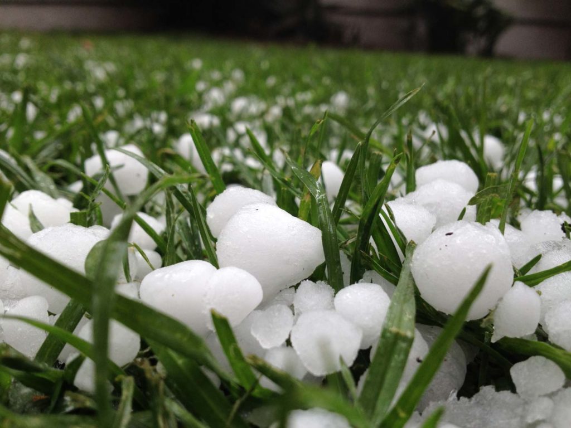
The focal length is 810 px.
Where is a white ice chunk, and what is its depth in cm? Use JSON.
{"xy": [270, 246], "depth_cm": 10.8}
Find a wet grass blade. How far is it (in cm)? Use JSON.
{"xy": [391, 347], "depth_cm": 9.4}
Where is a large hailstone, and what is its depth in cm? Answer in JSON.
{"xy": [201, 293], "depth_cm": 10.0}
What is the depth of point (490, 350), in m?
0.10
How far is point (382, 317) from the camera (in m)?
0.10
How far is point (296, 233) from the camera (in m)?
0.11
